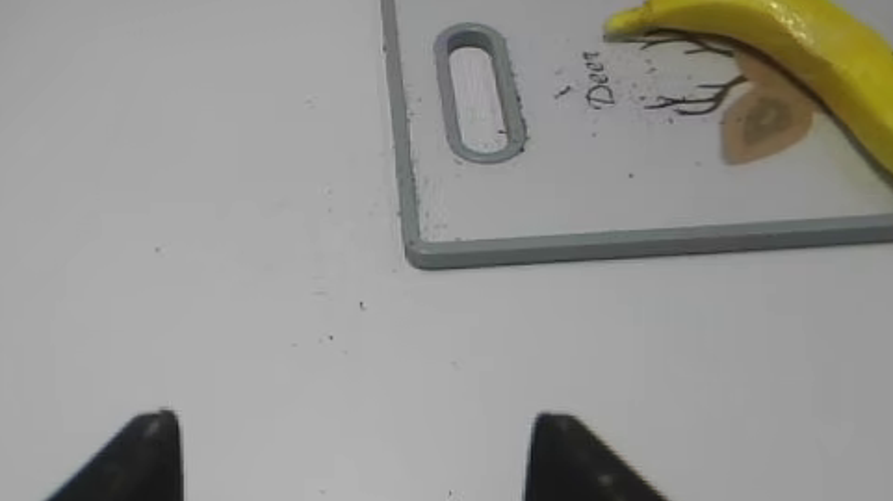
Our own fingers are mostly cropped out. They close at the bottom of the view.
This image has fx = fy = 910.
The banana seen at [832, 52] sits 42.8 cm from the gripper's fingertips.
